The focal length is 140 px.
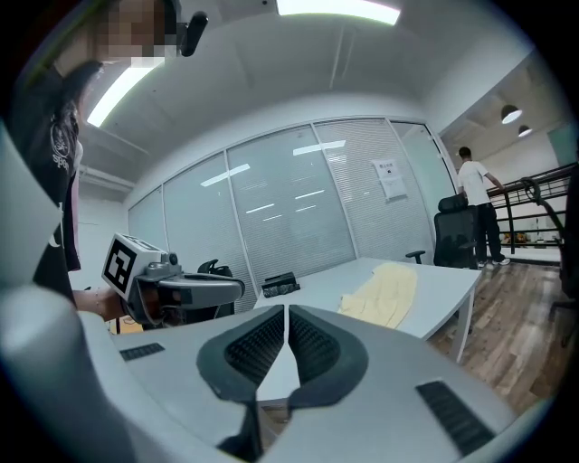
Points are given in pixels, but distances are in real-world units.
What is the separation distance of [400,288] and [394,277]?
0.10 metres

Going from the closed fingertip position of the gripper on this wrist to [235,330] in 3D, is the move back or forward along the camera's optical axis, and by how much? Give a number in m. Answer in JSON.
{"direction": "back", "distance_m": 0.038}

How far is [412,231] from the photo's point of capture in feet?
4.09

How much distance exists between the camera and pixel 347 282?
76.2cm

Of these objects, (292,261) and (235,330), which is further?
(292,261)

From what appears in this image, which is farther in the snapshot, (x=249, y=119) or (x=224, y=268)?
(x=249, y=119)

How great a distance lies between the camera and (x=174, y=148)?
145.9 cm

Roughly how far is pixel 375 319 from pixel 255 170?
1549 millimetres

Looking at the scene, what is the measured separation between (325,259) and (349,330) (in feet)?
4.23

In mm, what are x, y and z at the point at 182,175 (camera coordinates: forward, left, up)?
(1433, 1398, 772)

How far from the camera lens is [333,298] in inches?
24.56

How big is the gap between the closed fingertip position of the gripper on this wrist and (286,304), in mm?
695

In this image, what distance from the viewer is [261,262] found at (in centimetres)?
133.9

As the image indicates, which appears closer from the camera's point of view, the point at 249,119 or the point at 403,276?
the point at 403,276

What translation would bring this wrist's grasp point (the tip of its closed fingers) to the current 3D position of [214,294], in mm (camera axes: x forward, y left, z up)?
(32, 79, -15)

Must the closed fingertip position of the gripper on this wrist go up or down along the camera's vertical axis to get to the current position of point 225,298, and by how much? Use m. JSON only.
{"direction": "down", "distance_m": 0.022}

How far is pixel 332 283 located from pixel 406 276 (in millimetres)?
438

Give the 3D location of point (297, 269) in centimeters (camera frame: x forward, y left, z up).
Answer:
(131.7, -7.3, -34.2)

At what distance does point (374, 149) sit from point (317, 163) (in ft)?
2.41

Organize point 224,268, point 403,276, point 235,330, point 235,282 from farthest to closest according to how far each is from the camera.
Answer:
point 224,268 > point 403,276 > point 235,282 > point 235,330

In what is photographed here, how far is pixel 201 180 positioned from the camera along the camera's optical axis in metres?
1.41

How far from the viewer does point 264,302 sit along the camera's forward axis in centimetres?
81.2

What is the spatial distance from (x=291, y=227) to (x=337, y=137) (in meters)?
1.18

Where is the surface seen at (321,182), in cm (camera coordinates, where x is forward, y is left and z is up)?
(133.3, -32.7, 54.3)

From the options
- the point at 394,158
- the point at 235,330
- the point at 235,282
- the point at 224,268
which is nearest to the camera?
the point at 235,330

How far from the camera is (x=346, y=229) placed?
51.32 inches

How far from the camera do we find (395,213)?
1.27 m
